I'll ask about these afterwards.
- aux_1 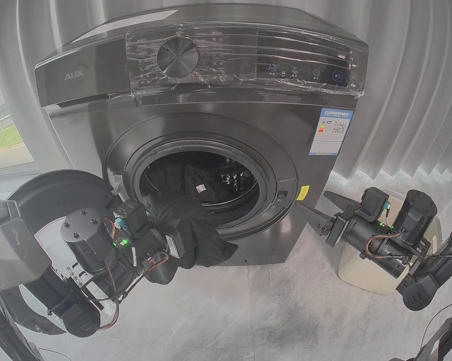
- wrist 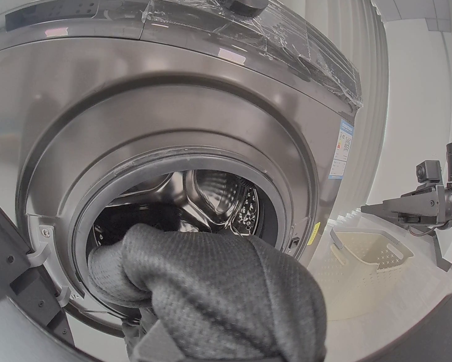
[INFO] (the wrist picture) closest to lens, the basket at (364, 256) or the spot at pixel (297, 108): spot at pixel (297, 108)
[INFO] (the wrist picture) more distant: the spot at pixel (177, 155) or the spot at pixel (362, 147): spot at pixel (362, 147)
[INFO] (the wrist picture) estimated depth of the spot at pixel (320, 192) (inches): 10.4
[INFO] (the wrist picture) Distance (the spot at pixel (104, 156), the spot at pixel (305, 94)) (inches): 9.3
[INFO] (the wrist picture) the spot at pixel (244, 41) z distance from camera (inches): 4.8
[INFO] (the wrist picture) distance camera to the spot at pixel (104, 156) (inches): 4.9
